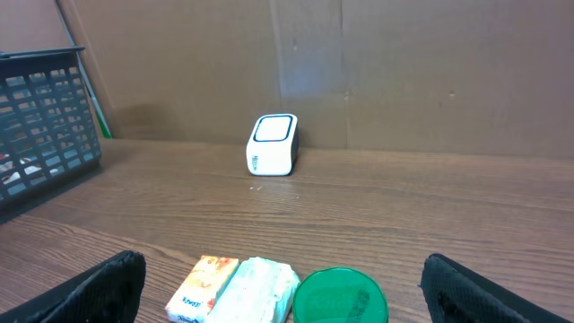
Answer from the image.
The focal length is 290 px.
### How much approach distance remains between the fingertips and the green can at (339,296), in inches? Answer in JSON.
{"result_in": 3.0}

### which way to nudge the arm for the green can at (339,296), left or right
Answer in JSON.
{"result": "right"}

